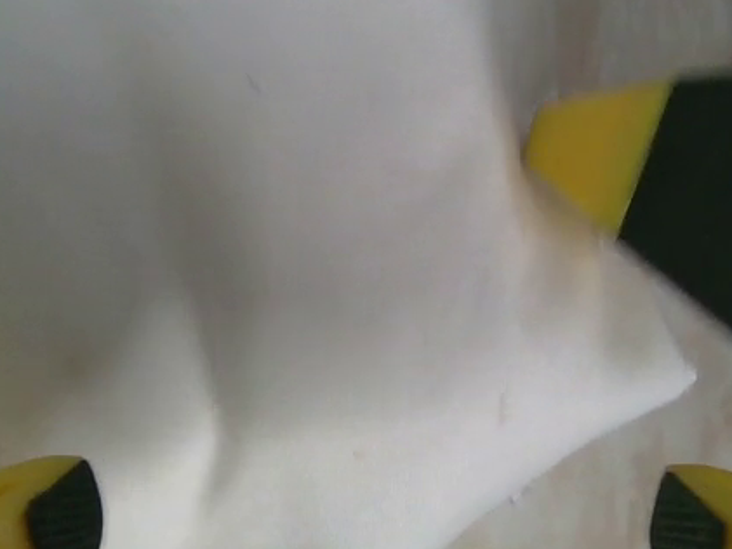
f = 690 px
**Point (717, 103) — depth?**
13.1 centimeters

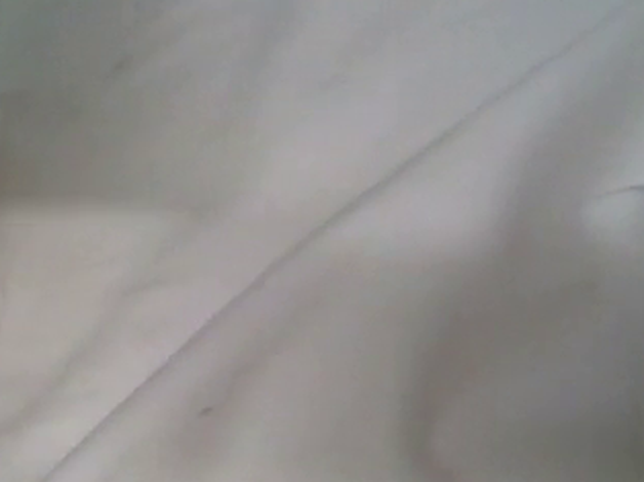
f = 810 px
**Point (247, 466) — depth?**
19.8 centimeters

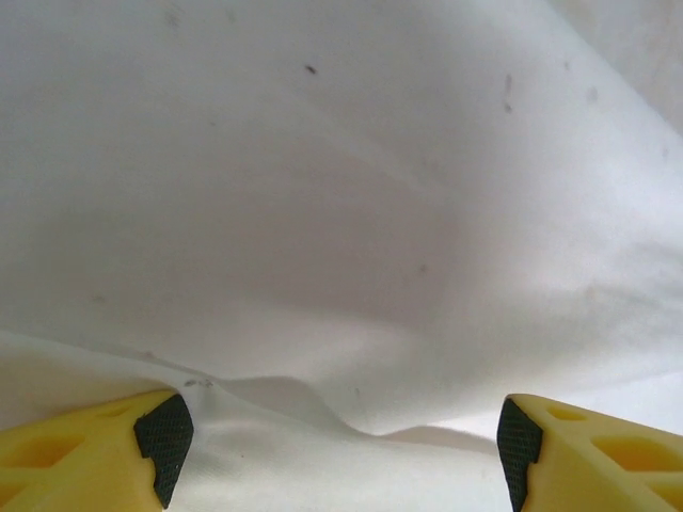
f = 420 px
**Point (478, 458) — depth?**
13.3 centimeters

